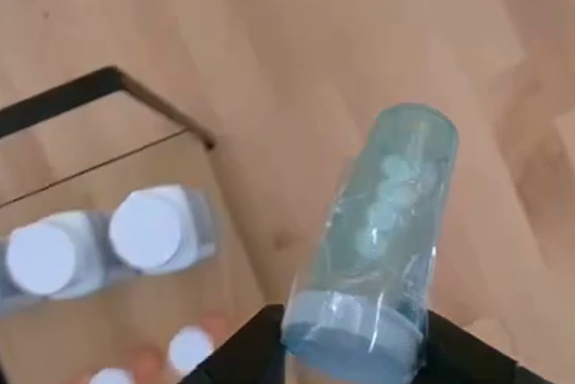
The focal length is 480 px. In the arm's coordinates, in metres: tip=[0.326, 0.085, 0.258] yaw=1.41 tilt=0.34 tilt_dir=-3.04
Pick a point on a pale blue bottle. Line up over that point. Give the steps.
Pale blue bottle: pixel (367, 244)
Where the gripper would land: (353, 324)
Error right in the image ≈ 0.002 m
Error up in the image ≈ 0.019 m
Image right, in the arm's axes = (cos(yaw), sin(yaw)) = (cos(1.41), sin(1.41)) = (0.160, 0.987)
Image up, in the arm's axes = (-sin(yaw), cos(yaw)) = (-0.987, 0.160)
Move = error right * image right + error up * image up = 0.002 * (0.160, 0.987) + 0.019 * (-0.987, 0.160) = (-0.018, 0.005) m
New position = tip + move = (0.326, 0.085) + (-0.018, 0.005) = (0.308, 0.090) m
Length of the move = sqrt((-0.018)^2 + 0.005^2) = 0.019 m
Already lined up (within 0.02 m)? 0.019 < 0.02, so yes
